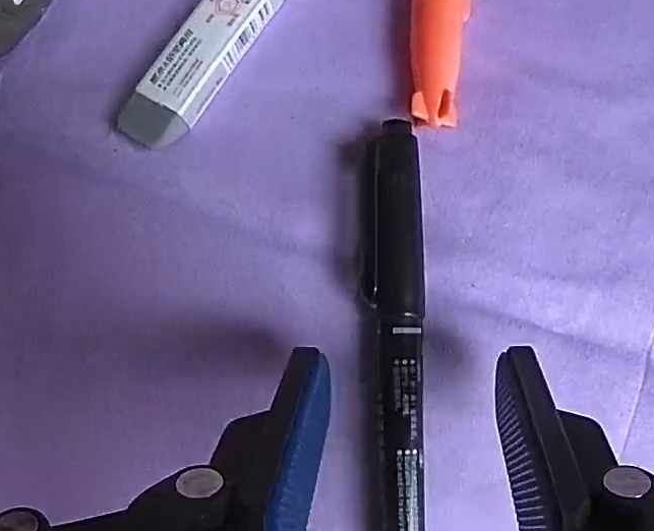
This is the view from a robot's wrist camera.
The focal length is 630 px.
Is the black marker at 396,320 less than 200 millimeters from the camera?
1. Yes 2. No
1. Yes

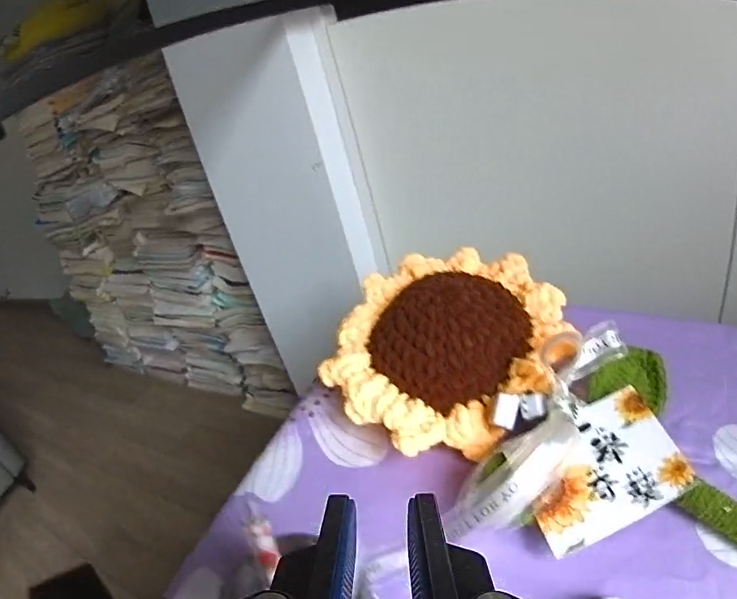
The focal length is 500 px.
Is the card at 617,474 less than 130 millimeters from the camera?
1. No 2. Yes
1. No

